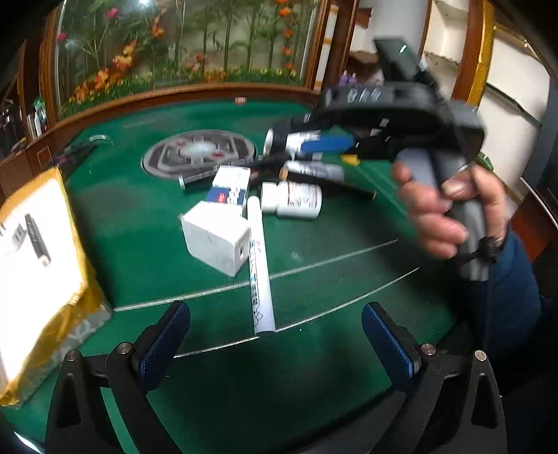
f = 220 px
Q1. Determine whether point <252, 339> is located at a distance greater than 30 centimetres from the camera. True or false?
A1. False.

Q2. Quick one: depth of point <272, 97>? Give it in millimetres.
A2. 1192 millimetres.

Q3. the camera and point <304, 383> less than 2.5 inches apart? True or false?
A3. False.

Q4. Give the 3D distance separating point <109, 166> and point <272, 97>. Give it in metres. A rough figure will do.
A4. 1.27 metres.

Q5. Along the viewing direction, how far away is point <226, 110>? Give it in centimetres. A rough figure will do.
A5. 52 centimetres.

